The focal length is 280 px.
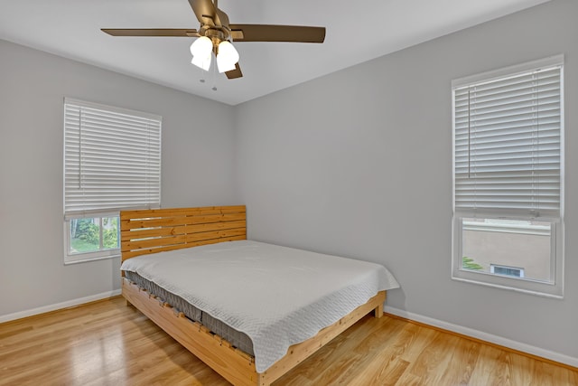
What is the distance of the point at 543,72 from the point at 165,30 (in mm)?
2537

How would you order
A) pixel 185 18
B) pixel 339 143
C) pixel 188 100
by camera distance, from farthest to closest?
pixel 188 100, pixel 339 143, pixel 185 18

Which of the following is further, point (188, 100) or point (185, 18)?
point (188, 100)

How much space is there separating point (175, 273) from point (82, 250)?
138 cm

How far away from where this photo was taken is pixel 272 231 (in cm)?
378

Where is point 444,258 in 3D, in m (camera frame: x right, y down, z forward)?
(1.33, 0.55, 2.37)

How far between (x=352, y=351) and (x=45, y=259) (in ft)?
9.67

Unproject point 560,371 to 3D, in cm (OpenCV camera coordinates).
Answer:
(180, 119, 185)

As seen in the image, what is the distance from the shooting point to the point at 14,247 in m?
2.53

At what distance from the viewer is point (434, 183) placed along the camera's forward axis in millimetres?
2418

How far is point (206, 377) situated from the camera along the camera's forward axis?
1.81 meters

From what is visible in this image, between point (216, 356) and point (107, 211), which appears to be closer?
point (216, 356)

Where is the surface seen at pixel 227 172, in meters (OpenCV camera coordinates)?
(-0.94, -0.32, 4.24)

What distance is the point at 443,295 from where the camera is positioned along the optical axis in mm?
2383

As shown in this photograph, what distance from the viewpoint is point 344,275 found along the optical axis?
7.59ft

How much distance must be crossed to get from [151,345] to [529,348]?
2825 millimetres

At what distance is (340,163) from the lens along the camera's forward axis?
303 cm

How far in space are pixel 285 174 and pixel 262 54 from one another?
4.72 feet

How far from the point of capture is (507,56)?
2.09 m

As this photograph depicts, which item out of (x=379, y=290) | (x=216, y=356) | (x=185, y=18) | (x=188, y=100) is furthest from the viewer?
(x=188, y=100)

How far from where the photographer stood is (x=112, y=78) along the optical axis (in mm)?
3088

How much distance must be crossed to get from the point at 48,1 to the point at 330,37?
2093 mm

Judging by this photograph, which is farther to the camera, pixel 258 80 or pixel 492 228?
pixel 258 80
